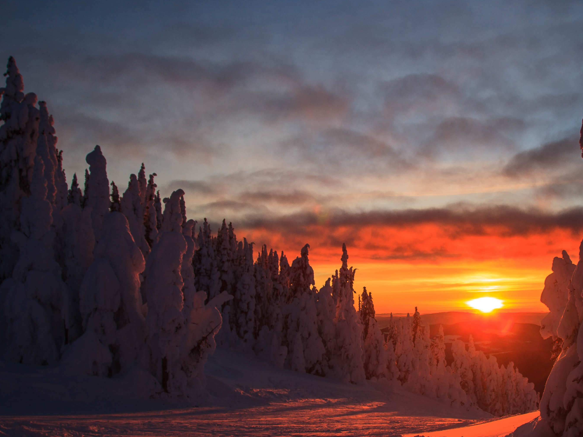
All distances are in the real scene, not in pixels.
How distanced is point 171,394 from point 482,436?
15.1 metres

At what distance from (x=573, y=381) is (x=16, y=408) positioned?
1799 cm

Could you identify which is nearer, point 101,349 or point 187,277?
point 101,349

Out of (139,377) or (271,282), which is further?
(271,282)

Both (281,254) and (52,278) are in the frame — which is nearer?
(52,278)

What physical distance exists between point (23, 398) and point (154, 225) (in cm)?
3053

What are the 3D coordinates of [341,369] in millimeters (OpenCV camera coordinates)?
(5332, 15785, 46987)

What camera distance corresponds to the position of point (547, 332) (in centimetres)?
1113

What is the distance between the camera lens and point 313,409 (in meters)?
25.7

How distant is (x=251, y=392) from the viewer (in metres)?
28.7

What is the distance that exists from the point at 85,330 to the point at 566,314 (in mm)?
21537

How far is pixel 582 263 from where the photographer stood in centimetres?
894

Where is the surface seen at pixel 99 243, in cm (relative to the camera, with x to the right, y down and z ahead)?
(-988, 132, 2388)

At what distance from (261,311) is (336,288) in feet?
44.4

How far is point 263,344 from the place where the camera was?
170 feet

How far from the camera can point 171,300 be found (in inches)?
886

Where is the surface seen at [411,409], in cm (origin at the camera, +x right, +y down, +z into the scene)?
(946, 1501, 3495)

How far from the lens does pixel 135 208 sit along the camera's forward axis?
45718 mm

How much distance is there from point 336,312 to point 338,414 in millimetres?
26731

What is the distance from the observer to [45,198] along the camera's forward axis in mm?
24530

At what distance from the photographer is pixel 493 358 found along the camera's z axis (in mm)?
71520

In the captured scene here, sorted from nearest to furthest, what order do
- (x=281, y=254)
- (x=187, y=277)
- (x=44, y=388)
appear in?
(x=44, y=388) → (x=187, y=277) → (x=281, y=254)

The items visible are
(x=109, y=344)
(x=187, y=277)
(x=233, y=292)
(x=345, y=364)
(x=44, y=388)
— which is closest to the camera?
(x=44, y=388)
